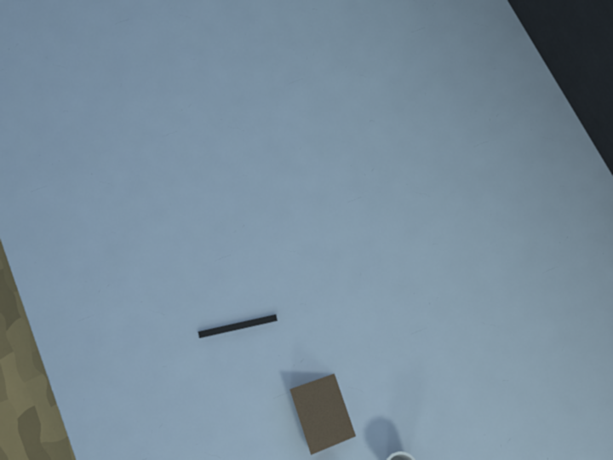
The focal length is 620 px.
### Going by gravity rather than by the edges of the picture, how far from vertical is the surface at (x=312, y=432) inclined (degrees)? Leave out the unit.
66

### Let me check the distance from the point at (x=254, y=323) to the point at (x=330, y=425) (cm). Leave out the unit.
19.8

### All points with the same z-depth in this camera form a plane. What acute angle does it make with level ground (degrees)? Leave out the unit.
14

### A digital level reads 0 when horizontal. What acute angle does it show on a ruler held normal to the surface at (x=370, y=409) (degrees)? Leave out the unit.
90

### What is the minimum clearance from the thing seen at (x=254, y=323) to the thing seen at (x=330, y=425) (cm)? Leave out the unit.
10.8

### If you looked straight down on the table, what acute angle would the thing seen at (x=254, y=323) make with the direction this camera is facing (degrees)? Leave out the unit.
80

